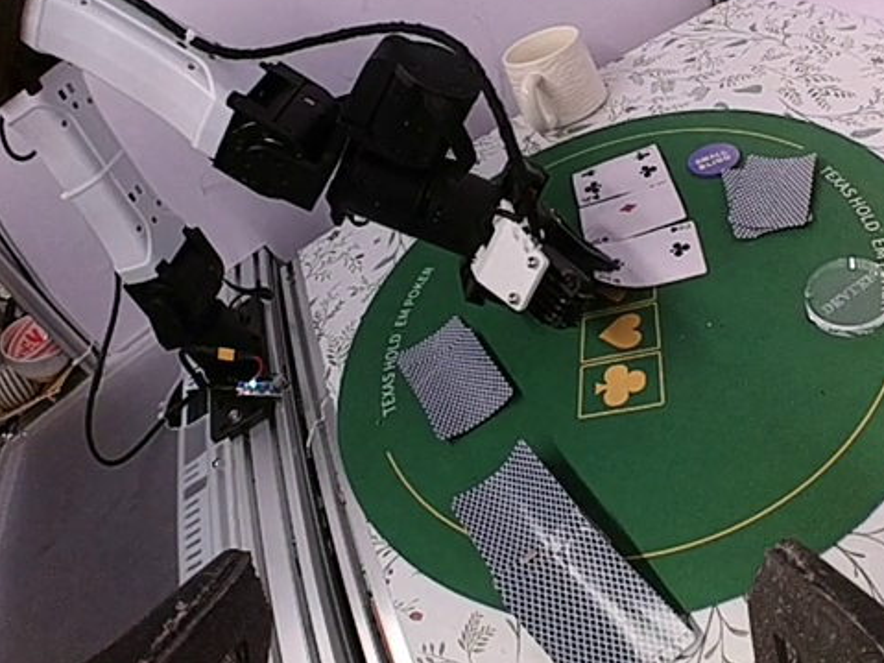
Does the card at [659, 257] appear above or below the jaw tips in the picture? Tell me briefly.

In the picture, the card at [659, 257] is above the jaw tips.

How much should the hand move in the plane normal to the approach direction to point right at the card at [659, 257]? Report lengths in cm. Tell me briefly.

You'd move 12.0 cm to the right and 10.7 cm down.

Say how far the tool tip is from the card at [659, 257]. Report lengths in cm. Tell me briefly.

My estimate: 39.5 cm.

